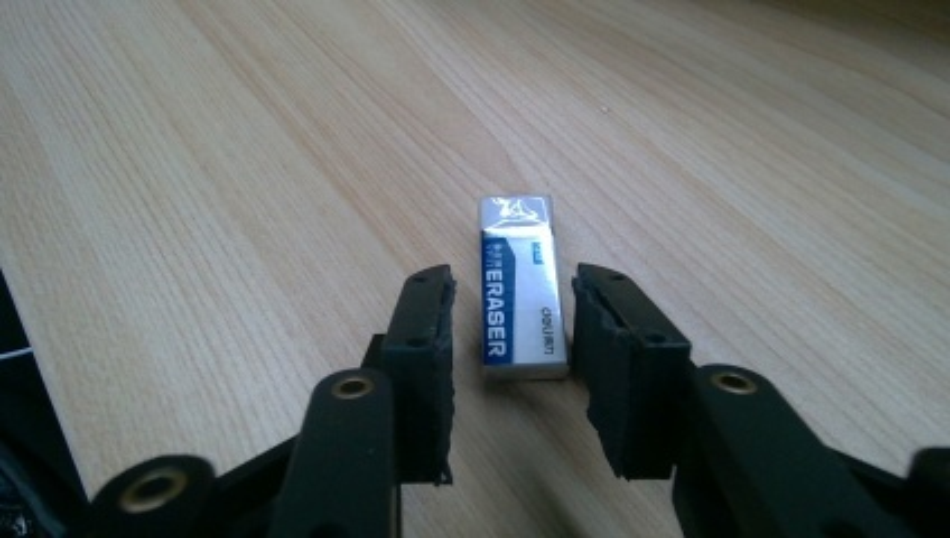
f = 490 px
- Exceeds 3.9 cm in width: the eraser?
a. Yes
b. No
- b. No
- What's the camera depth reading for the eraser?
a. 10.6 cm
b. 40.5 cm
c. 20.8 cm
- a. 10.6 cm
